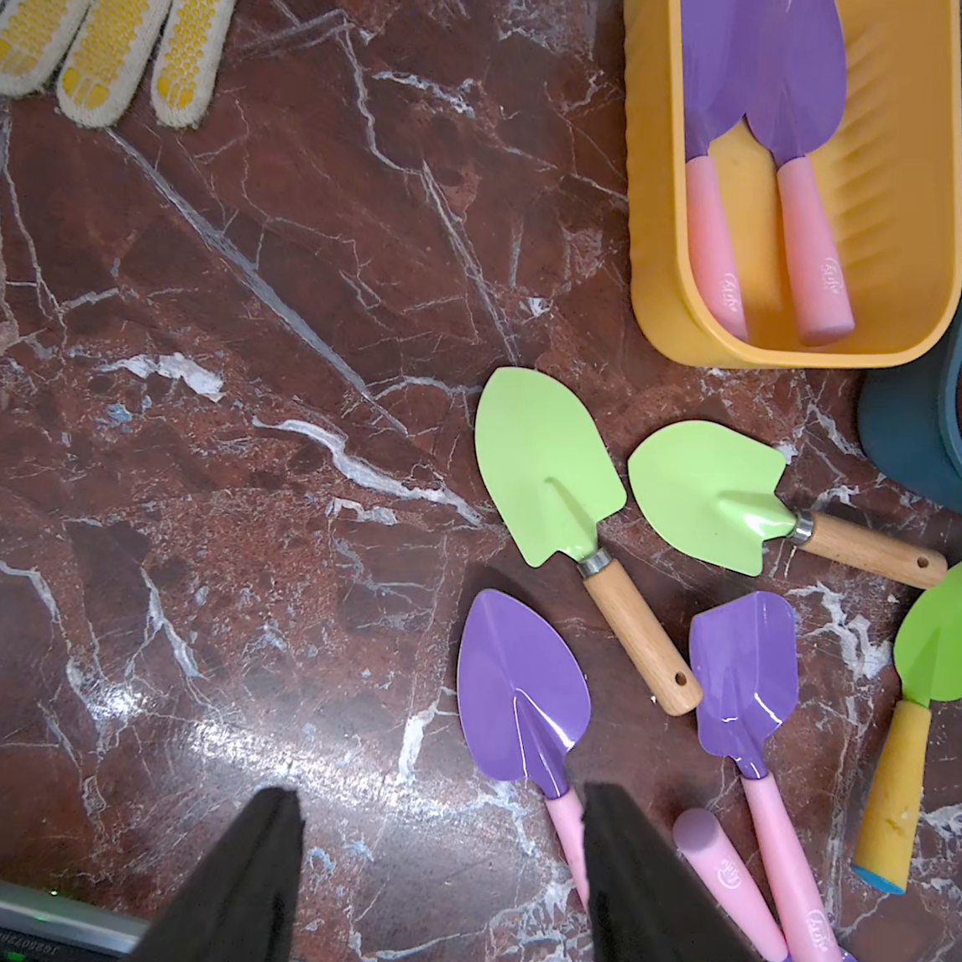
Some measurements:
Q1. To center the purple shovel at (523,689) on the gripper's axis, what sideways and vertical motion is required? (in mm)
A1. 45 mm to the right; 135 mm down

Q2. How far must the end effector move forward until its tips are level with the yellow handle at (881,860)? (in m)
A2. 0.132 m

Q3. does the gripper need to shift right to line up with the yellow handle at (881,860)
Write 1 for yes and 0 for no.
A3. 1

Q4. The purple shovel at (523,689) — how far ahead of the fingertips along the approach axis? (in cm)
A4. 16.3 cm

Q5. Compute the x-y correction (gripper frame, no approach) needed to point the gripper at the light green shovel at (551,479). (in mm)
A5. 62 mm to the right; 44 mm down

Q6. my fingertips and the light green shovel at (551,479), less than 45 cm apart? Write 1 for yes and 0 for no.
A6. 1

